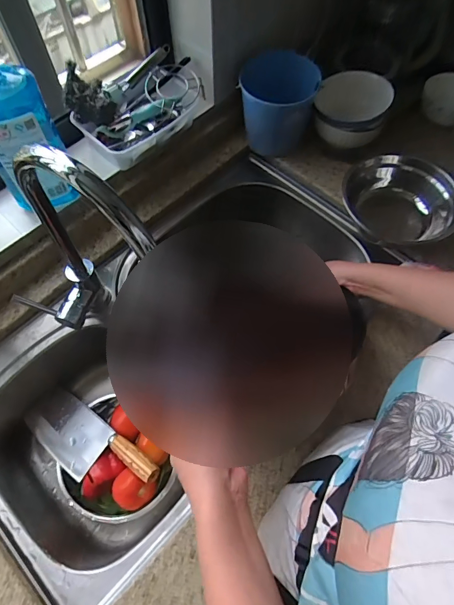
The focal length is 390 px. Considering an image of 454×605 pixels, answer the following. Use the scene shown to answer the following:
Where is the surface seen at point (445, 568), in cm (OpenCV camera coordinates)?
(9.9, 12.1, 17.9)

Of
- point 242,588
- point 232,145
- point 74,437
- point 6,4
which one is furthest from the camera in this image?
point 232,145

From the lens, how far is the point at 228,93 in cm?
78.9

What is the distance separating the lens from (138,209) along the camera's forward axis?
744mm

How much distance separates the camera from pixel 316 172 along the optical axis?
79.8cm

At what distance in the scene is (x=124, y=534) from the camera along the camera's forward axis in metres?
0.665

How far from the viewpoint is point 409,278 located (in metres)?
0.554

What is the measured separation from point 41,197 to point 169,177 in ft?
1.133

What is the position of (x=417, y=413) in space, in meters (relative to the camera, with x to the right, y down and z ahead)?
(0.123, 0.071, 0.255)

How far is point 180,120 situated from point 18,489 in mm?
708

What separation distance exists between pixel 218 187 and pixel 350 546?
71.8 cm

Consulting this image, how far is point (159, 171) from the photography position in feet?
2.479

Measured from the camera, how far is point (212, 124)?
0.774 meters

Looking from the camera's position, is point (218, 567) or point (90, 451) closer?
point (218, 567)

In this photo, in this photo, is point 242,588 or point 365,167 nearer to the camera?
point 242,588

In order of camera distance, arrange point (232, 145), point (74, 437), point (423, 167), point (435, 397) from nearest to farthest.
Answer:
1. point (435, 397)
2. point (74, 437)
3. point (423, 167)
4. point (232, 145)

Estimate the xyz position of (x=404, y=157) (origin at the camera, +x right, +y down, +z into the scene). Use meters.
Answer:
(0.334, -0.273, 0.751)

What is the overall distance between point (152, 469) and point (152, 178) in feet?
1.710

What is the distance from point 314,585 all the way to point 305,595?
14 millimetres

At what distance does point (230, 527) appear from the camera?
344mm

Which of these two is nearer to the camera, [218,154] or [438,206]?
[438,206]

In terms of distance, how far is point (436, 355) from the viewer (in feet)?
0.903

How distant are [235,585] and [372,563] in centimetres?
15.7
